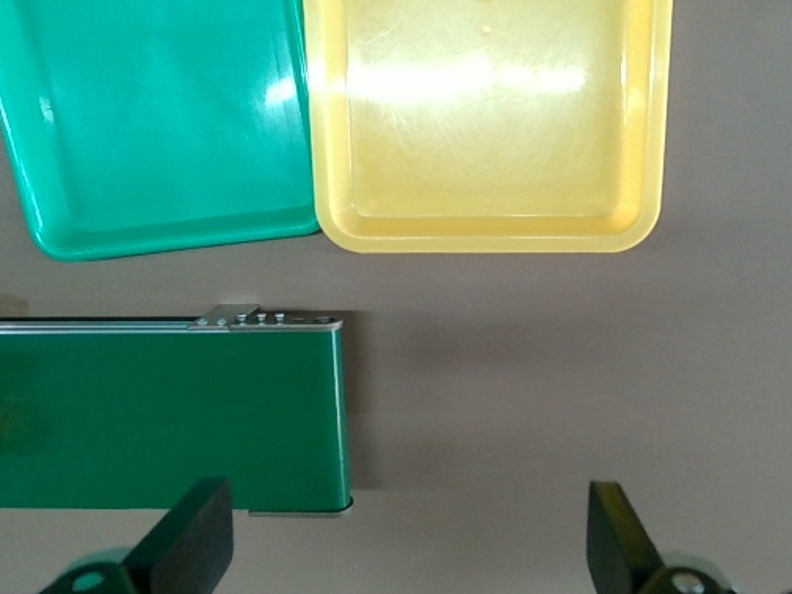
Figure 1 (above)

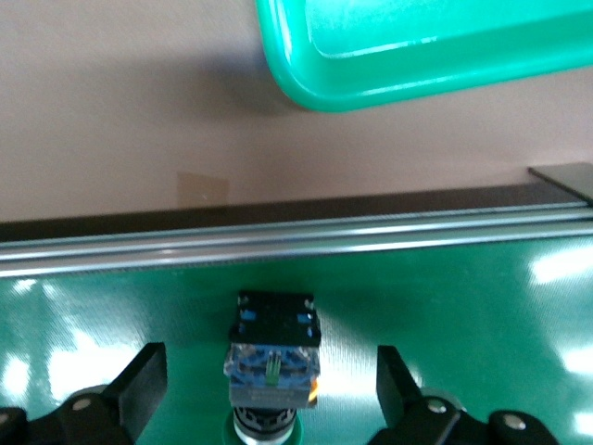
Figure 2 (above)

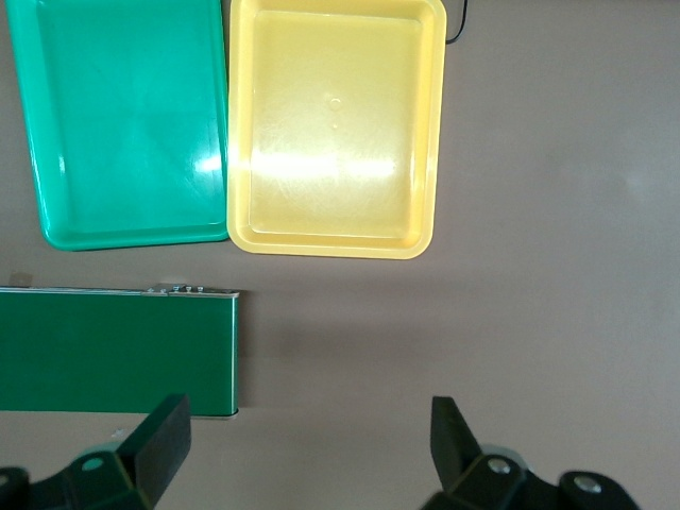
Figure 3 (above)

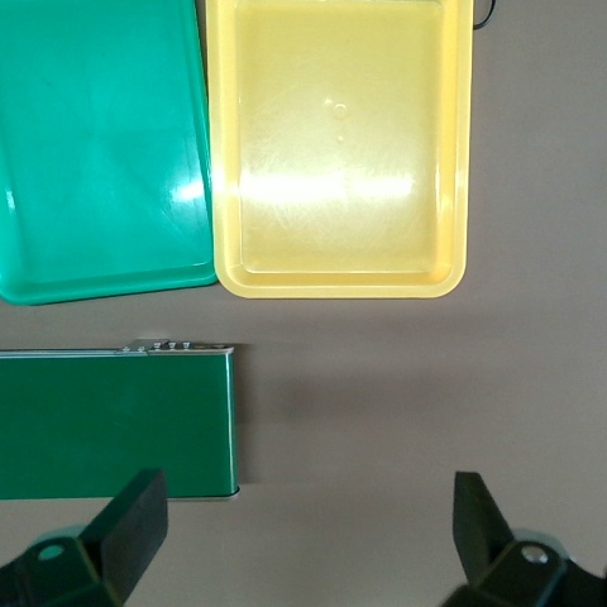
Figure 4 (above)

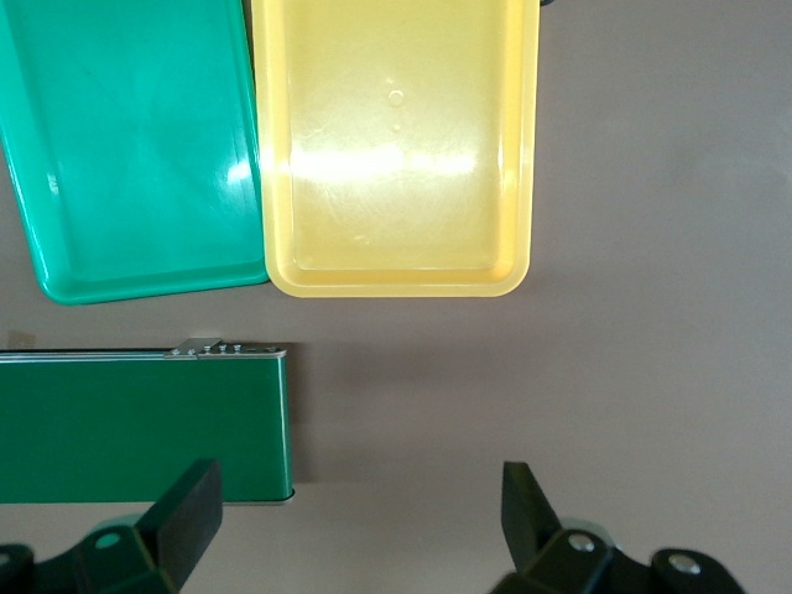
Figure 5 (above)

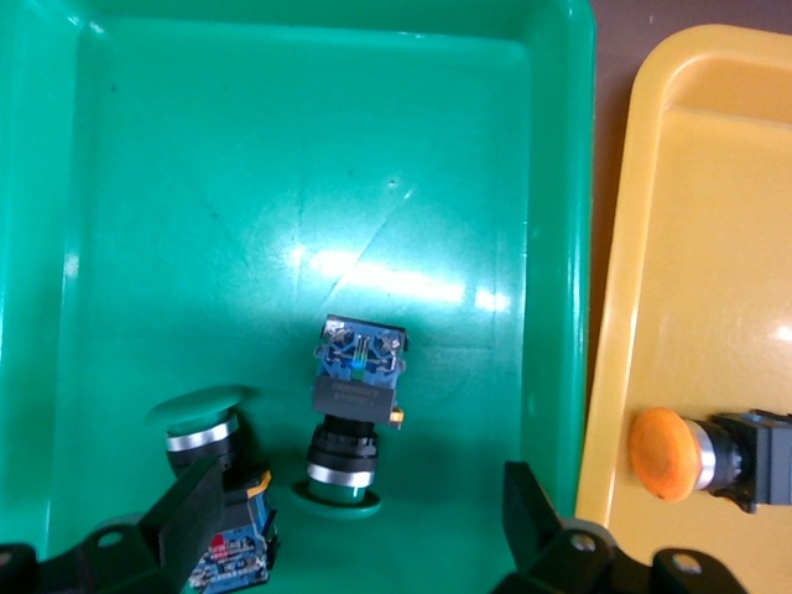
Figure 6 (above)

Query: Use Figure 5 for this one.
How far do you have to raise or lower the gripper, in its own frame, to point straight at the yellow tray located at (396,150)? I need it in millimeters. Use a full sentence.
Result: In the tool frame, the up-or-down offset from the tool line to the yellow tray located at (396,150) is 172mm up.
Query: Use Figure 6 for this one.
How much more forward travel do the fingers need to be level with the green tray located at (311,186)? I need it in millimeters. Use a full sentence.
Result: Along the gripper's pointing direction, the green tray located at (311,186) lies ahead of the fingertips by 71mm.
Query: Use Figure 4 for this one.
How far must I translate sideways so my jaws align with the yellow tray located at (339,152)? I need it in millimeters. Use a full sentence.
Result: The side-to-side move that centers the gripper on the yellow tray located at (339,152) is 5mm right.
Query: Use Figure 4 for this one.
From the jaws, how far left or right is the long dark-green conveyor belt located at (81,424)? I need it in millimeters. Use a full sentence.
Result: To line the gripper up with the long dark-green conveyor belt located at (81,424), it needs to move 255mm left.
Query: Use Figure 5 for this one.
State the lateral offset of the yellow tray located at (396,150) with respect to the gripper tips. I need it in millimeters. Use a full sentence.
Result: The left/right gap between the gripper fingers and the yellow tray located at (396,150) measures 11mm right.
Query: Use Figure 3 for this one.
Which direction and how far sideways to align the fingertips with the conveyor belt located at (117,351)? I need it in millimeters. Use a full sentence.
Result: Lining my fingers up with the conveyor belt located at (117,351) takes a sideways move of 260mm left.
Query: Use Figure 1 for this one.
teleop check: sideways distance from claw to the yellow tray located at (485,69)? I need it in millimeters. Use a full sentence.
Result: To line the gripper up with the yellow tray located at (485,69), it needs to move 35mm right.
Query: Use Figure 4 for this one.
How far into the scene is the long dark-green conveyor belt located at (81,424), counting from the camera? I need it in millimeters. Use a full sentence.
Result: The distance between the lens and the long dark-green conveyor belt located at (81,424) is 488mm.
